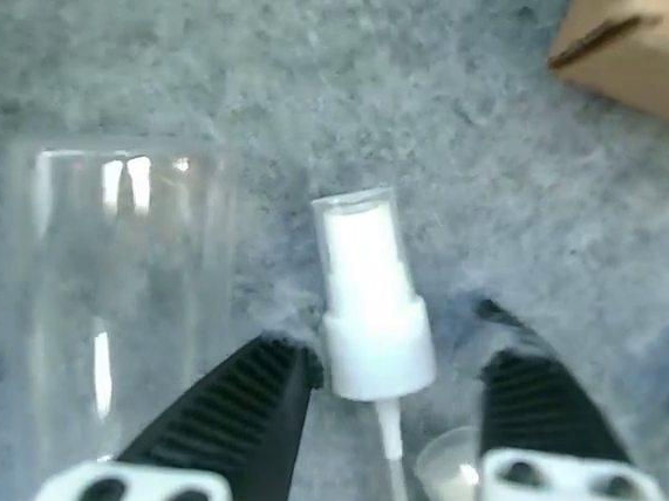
depth diff the spot at (329, 441) - the spot at (540, 494): 5.6 centimetres
the spot at (656, 114) depth estimate: 9.9 centimetres
measured distance the spot at (263, 43) to the spot at (451, 235): 5.7 centimetres
the spot at (329, 441) to the spot at (656, 114) dist: 9.9 centimetres
the spot at (451, 235) camera distance: 11.3 centimetres
the spot at (213, 35) distance from viewpoint: 11.2 centimetres
